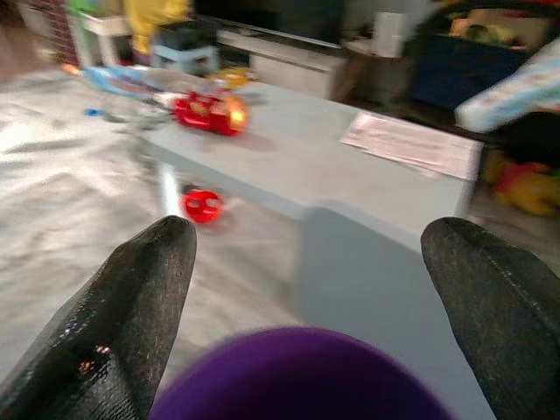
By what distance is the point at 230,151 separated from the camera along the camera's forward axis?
81.9cm

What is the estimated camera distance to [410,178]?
78.4 cm

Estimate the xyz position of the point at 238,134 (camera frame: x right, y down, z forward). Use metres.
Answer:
(-0.103, -0.179, 0.877)

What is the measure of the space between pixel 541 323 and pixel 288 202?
2.098 ft

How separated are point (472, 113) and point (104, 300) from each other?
4.059ft

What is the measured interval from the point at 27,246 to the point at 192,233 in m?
1.317

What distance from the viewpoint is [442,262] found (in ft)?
0.302

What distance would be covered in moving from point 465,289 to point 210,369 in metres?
0.273

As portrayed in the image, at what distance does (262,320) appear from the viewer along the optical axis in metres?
0.988

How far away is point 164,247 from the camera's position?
7.9cm

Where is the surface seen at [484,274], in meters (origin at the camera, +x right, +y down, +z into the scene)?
(0.044, 0.014, 0.075)

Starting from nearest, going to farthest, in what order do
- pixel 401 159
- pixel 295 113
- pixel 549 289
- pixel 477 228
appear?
pixel 549 289 → pixel 477 228 → pixel 401 159 → pixel 295 113

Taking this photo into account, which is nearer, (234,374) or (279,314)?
(234,374)

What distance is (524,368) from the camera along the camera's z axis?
64mm

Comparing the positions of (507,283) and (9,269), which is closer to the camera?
(507,283)

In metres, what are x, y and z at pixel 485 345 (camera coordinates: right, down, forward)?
(0.043, 0.029, 0.075)

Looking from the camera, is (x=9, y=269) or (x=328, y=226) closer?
(x=328, y=226)

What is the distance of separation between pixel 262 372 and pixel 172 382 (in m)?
0.087

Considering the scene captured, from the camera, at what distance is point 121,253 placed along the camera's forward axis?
0.075 meters

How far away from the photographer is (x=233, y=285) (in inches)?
42.41

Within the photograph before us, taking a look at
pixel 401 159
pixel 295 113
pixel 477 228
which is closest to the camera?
pixel 477 228

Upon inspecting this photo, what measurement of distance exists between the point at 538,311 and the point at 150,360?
2.79 inches

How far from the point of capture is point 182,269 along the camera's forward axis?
8.9 centimetres
